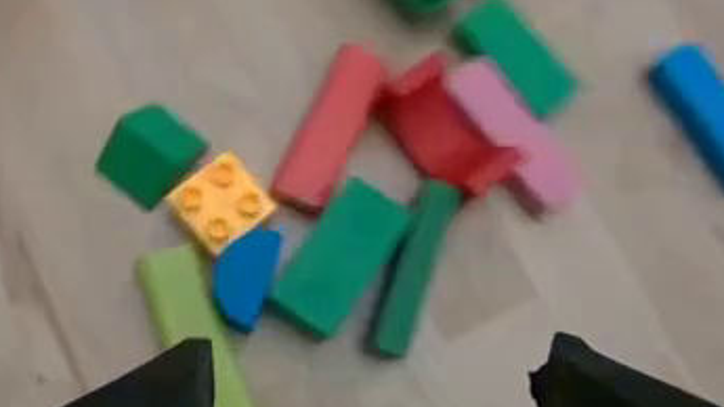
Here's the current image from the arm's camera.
How far does the camera sit from the yellow studded square at pixel column 221, row 196 in cm?
26.8
Hey, which is nearer the camera, point column 80, row 269 or the blue long block at pixel column 714, row 118?
point column 80, row 269
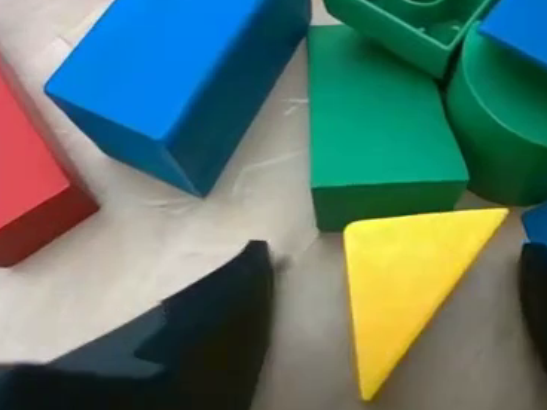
How far does the camera sit from the green block at pixel column 376, row 127 in cm?
9.9
Hey, which is nearer the camera, the long blue block at pixel column 183, row 45 or point column 183, row 398?
point column 183, row 398
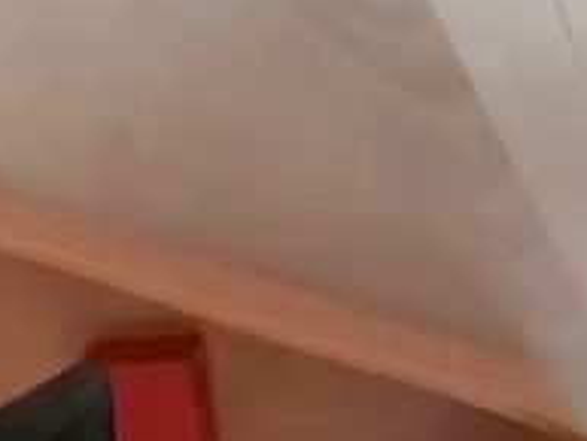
How far does the camera sit from point column 150, row 111 in cm?
20.1
Hey, which is nearer the camera, point column 524, row 409 or point column 47, row 174?
point column 524, row 409
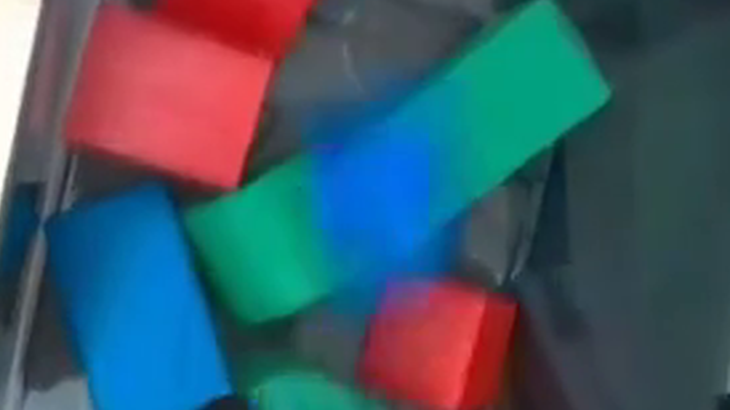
How far does the camera sit from point column 606, row 25 in cm?
21.3
Hey, which is nearer the camera, point column 707, row 38 or point column 347, row 1?
point column 707, row 38
